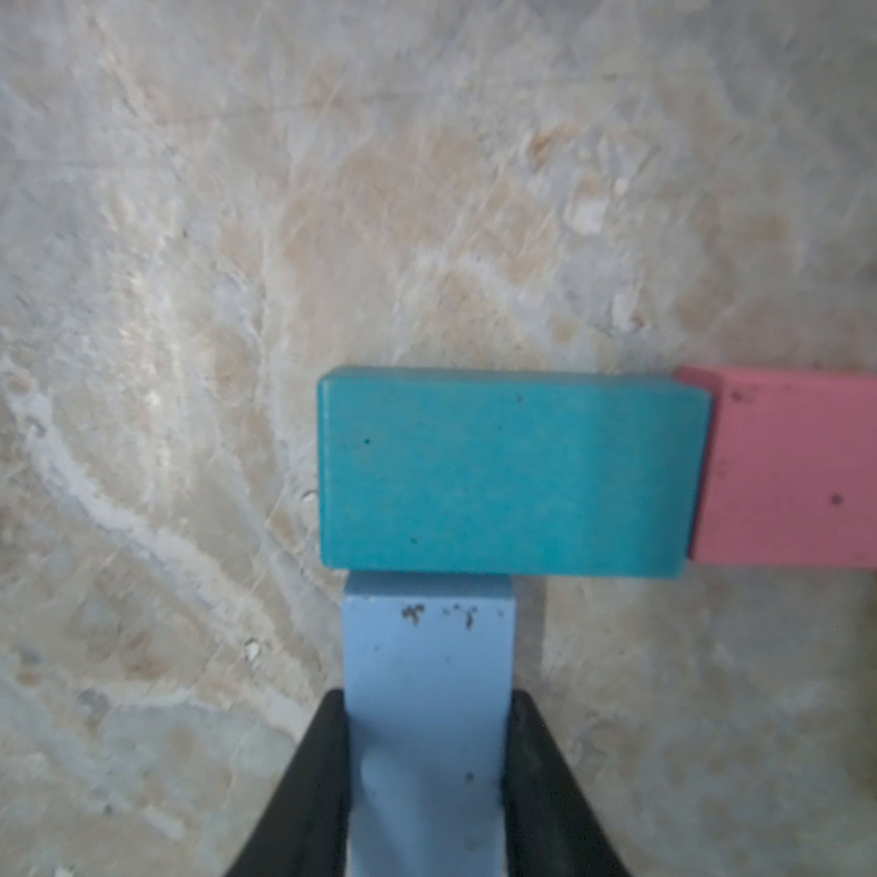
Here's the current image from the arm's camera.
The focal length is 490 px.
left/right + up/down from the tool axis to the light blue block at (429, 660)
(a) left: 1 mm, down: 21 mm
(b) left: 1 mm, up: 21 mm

(b)

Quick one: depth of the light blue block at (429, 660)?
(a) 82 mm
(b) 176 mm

(a)

